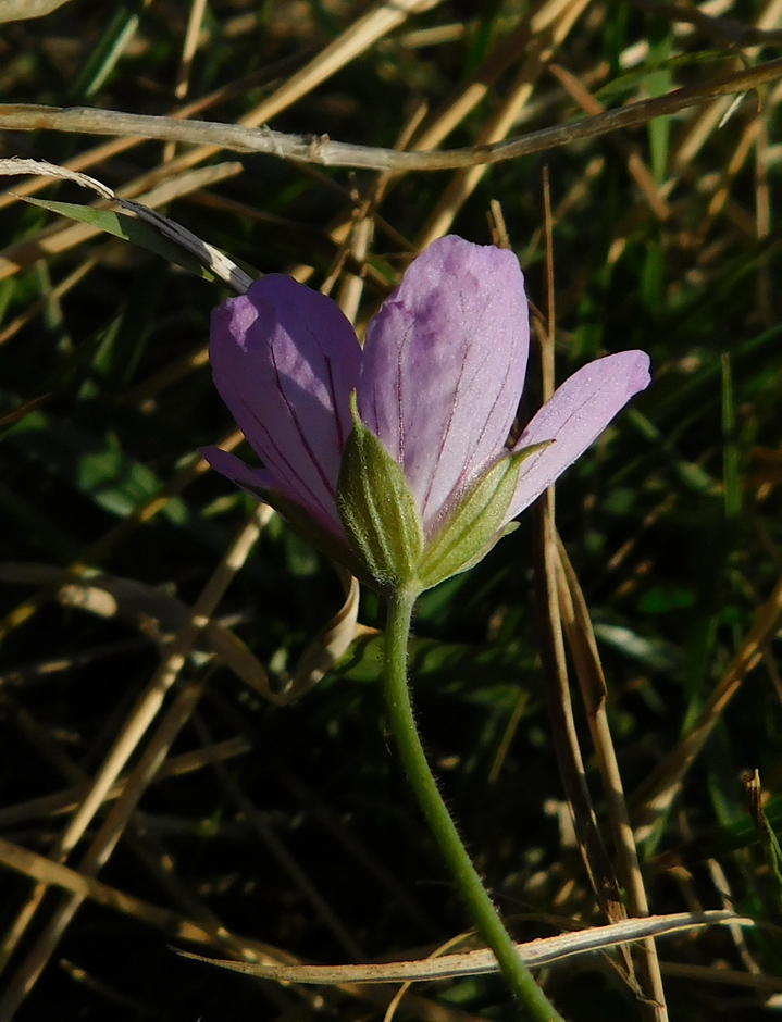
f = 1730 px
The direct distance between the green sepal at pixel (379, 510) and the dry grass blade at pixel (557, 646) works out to 2 cm.
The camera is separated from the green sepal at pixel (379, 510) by 8 cm.
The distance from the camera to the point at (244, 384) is 8 cm.
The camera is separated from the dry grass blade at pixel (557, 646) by 9 cm.
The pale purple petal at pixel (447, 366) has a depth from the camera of 8 cm.
